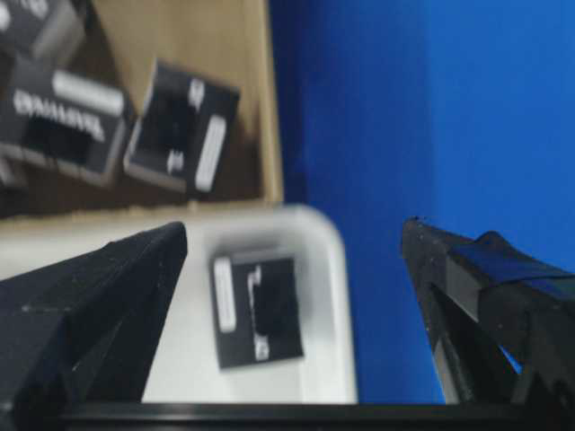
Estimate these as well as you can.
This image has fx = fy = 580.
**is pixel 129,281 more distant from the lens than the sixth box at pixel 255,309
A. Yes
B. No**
B

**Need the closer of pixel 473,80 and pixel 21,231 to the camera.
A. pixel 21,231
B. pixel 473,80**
A

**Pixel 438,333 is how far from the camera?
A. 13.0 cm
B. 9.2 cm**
A

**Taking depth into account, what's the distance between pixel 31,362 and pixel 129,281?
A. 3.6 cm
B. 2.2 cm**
A

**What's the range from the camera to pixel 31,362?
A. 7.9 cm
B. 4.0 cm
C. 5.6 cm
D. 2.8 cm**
A

